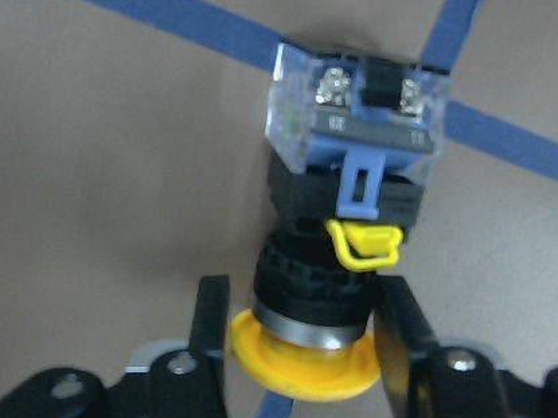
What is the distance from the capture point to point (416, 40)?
6.25 inches

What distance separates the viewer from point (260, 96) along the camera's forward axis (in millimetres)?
156

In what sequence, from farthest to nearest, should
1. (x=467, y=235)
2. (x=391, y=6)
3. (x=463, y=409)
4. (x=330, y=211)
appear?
(x=467, y=235)
(x=391, y=6)
(x=330, y=211)
(x=463, y=409)

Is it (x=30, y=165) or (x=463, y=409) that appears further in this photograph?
(x=30, y=165)

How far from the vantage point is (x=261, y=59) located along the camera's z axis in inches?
6.00

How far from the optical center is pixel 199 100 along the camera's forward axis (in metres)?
0.153

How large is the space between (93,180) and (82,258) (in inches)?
0.83

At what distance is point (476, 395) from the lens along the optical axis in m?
0.103

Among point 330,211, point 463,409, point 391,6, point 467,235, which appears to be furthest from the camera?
point 467,235

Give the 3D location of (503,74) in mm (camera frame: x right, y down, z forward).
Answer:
(60, -36, 167)

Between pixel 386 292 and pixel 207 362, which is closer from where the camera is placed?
pixel 207 362

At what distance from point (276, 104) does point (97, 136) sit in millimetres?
44

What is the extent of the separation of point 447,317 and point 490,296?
1.4cm

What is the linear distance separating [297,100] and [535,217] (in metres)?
0.091

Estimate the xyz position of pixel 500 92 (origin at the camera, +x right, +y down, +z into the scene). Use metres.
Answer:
(0.059, -0.031, 0.169)

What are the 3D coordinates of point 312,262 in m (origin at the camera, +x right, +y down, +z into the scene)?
(0.007, 0.012, 0.138)

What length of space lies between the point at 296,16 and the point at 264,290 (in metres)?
0.066

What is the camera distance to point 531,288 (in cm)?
19.2

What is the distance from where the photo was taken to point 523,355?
20.0 cm

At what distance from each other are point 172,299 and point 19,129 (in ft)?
0.193

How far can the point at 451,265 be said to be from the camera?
0.184 metres

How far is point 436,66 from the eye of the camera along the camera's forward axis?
0.525 feet
